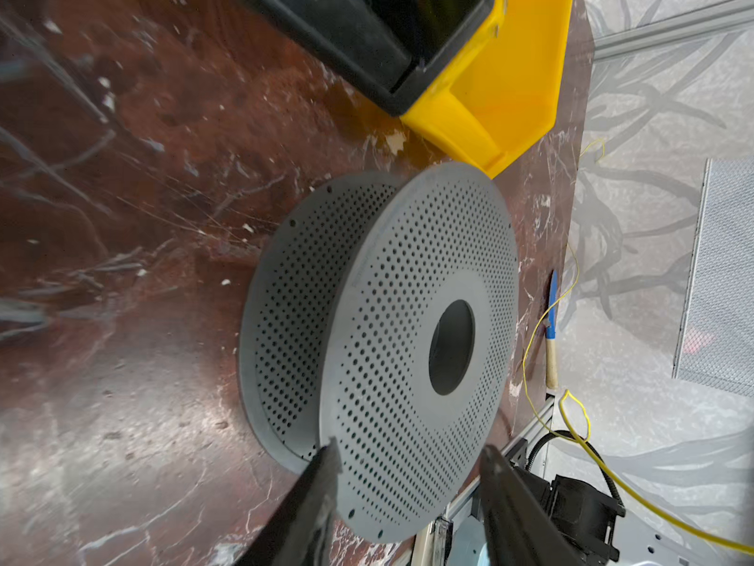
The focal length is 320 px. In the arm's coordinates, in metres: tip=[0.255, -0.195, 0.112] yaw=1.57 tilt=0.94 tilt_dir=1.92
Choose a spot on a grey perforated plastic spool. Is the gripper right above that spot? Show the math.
Grey perforated plastic spool: pixel (437, 254)
Going straight down, the gripper lands at: (324, 418)
Gap right in the picture ≈ 0.072 m
Gap up in the picture ≈ 0.050 m
Picture right, in the arm's axes = (cos(yaw), sin(yaw)) = (cos(1.57), sin(1.57)) = (0.001, 1.000)
Picture up, in the arm's axes = (-sin(yaw), cos(yaw)) = (-1.000, 0.001)
Move = gap right × picture right + gap up × picture up = 0.072 × (0.001, 1.000) + 0.050 × (-1.000, 0.001) = (-0.050, 0.072) m
Goal = tip + move = (0.255, -0.195) + (-0.050, 0.072) = (0.205, -0.123) m
Length of the move = √((-0.050)² + 0.072²) = 0.088 m
Lined up (within 0.02 m)? 0.088 ≥ 0.02, so no
